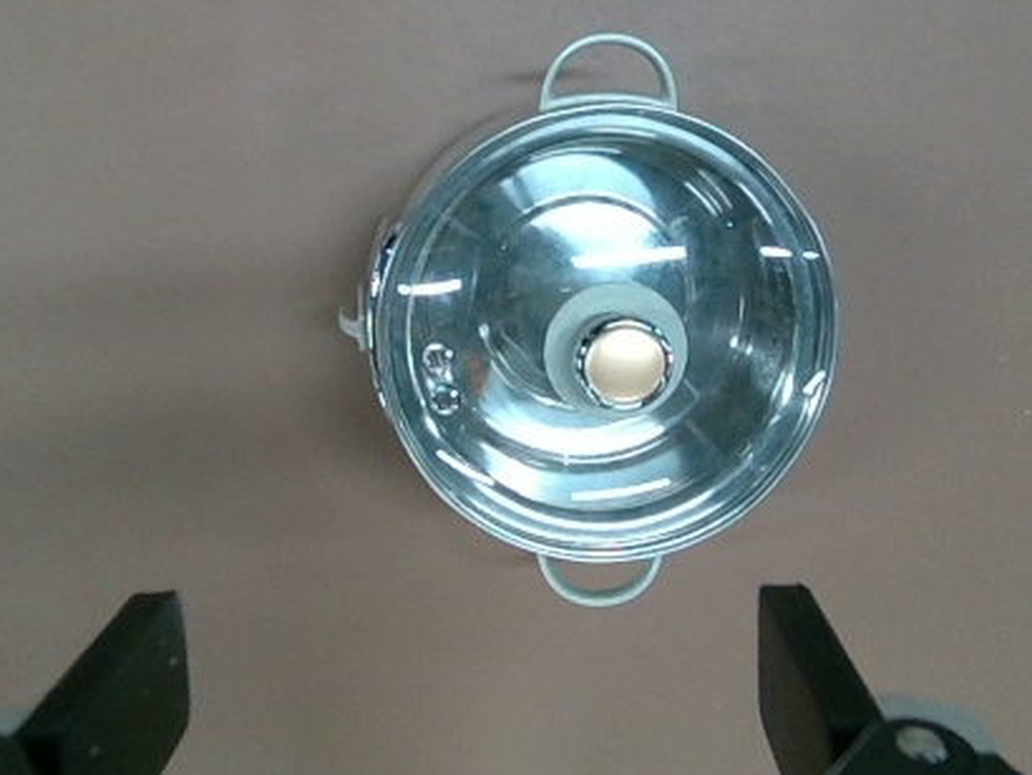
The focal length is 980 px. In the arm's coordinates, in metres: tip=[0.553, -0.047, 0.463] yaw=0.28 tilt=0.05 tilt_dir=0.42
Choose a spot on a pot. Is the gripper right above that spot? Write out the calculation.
Pot: pixel (595, 315)
Spot straight below the gripper: (474, 274)
Gap right in the picture ≈ 0.057 m
Gap up in the picture ≈ -0.005 m
Picture right, in the arm's axes = (cos(yaw), sin(yaw)) = (cos(0.28), sin(0.28)) = (0.961, 0.276)
Picture up, in the arm's axes = (-sin(yaw), cos(yaw)) = (-0.276, 0.961)
Move = gap right * picture right + gap up * picture up = 0.057 * (0.961, 0.276) + (-0.005) * (-0.276, 0.961) = (0.056, 0.011) m
Target = tip + move = (0.553, -0.047) + (0.056, 0.011) = (0.609, -0.036) m
Length of the move = sqrt(0.056^2 + 0.011^2) = 0.057 m
Lined up (within 0.02 m)? 0.057 >= 0.02, so no
